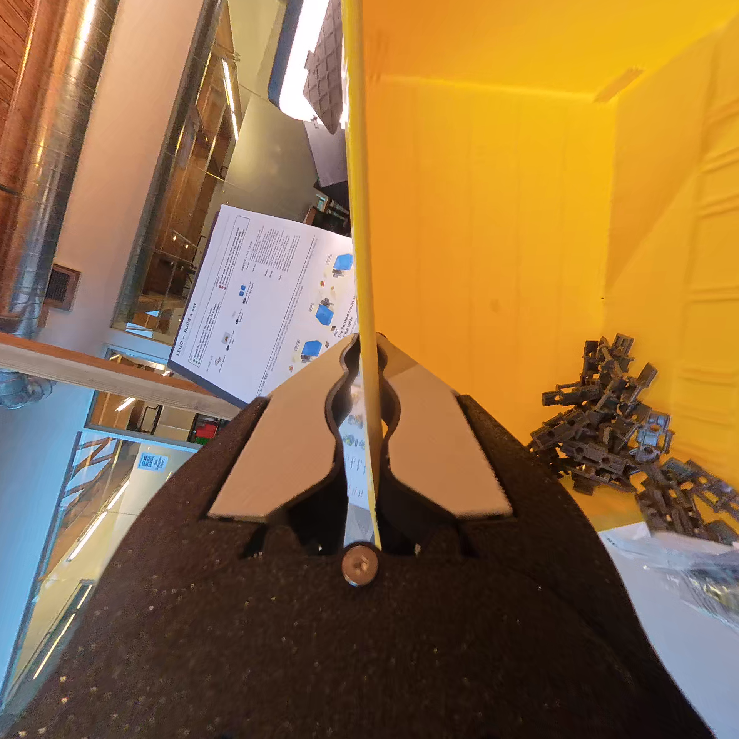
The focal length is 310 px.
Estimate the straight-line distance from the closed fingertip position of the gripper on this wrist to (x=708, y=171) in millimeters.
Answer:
207

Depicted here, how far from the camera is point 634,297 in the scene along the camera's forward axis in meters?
0.21

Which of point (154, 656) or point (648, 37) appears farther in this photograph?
point (648, 37)

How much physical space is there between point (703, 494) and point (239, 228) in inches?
23.71

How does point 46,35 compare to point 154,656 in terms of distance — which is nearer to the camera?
point 154,656

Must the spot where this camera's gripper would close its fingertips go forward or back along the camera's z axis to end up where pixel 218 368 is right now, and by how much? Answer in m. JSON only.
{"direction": "forward", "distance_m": 0.348}

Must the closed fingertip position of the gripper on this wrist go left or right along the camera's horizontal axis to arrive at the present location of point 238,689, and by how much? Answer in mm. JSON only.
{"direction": "left", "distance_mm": 17}

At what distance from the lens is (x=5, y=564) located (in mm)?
3362

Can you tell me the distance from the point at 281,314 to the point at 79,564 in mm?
5594

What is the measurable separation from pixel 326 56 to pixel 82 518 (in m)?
5.39

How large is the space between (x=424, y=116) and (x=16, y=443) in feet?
15.75

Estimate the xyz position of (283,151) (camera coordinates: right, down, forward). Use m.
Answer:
(-0.949, -2.400, 3.407)

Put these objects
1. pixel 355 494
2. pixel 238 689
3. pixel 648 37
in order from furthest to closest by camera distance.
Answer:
pixel 355 494, pixel 648 37, pixel 238 689

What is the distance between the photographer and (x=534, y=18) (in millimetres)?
164

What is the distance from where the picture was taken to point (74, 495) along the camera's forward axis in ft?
11.92

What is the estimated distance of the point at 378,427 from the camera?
0.11 m

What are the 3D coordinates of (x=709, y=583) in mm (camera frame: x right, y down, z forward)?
(197, 124, 180)

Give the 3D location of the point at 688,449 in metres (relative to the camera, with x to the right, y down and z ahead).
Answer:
(0.194, 0.049, 0.189)

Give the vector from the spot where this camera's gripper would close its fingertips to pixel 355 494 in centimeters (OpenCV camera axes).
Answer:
(-2.1, 19.5, 29.8)

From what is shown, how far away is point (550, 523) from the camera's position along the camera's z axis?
0.06m

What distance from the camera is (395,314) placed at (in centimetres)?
19.8

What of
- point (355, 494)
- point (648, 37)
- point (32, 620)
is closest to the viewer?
point (648, 37)

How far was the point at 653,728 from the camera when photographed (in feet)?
0.12

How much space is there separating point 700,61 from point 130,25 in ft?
14.02

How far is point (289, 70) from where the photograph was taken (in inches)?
12.68

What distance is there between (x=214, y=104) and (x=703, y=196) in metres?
5.39

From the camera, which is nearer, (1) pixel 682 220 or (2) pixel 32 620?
(1) pixel 682 220
